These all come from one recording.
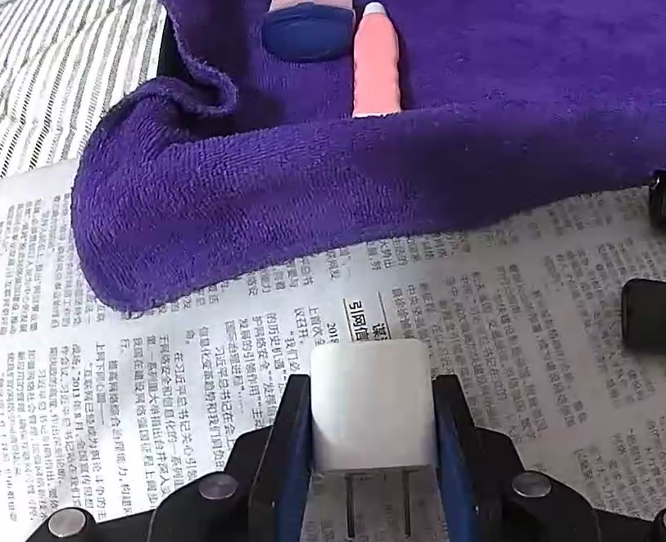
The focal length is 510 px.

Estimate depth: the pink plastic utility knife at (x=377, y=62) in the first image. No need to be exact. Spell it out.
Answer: Sixteen centimetres.
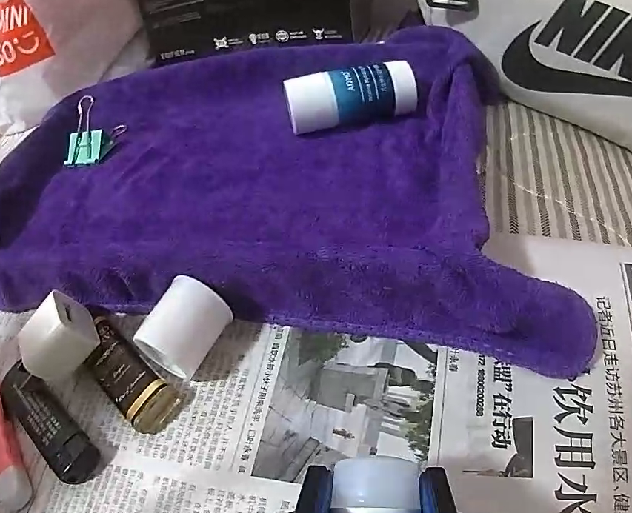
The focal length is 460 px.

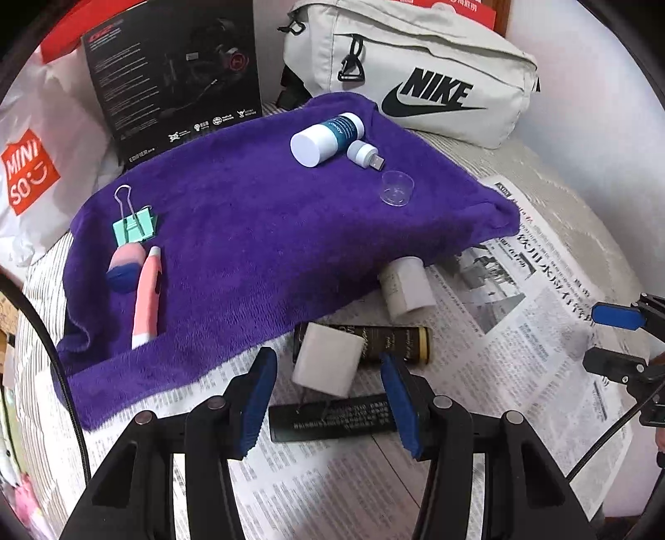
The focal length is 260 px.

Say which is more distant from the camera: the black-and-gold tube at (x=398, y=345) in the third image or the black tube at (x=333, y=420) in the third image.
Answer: The black-and-gold tube.
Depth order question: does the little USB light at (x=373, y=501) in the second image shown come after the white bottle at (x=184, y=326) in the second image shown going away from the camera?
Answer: No.
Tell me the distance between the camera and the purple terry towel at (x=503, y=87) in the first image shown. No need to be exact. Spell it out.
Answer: Seventeen centimetres.
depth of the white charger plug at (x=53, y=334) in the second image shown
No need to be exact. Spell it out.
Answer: Sixteen centimetres.
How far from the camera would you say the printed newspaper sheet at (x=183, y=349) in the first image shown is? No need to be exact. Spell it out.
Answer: Fourteen centimetres.
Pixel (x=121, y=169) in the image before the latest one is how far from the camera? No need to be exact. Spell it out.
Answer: Thirty centimetres.
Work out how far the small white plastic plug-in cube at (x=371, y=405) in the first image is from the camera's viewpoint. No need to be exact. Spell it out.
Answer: Ten centimetres.
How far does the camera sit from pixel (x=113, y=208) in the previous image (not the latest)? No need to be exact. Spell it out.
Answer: Twenty-seven centimetres.
